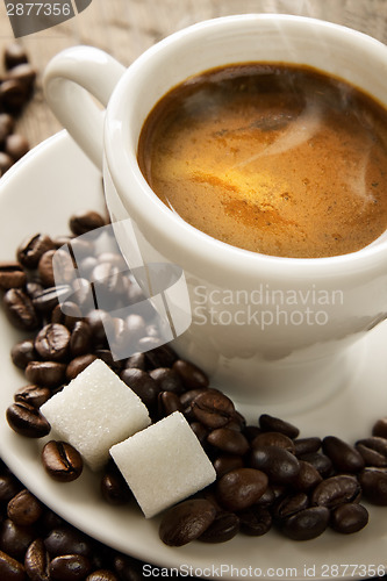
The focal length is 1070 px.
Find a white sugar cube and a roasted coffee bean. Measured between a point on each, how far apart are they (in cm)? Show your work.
White sugar cube: pixel (95, 413), depth ≈ 21.0 cm
Roasted coffee bean: pixel (186, 522), depth ≈ 19.8 cm
Gap across the image ≈ 2.6 cm
Depth gap = 21.0 - 19.8 = 1.2 cm
Total distance = √(gap across the image² + depth gap²) = √(2.6² + 1.2²) = 2.9 cm
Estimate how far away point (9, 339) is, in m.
0.23
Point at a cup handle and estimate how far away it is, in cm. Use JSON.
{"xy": [78, 92], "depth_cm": 22.4}
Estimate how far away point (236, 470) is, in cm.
20.8
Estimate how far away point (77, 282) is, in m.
0.24
